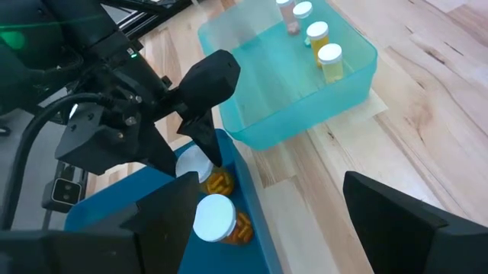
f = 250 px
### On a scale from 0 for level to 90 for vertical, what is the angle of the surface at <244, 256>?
1°

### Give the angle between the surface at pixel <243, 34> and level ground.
84°

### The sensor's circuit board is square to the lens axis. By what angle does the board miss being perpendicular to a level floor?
51°

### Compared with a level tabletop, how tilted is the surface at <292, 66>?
1°

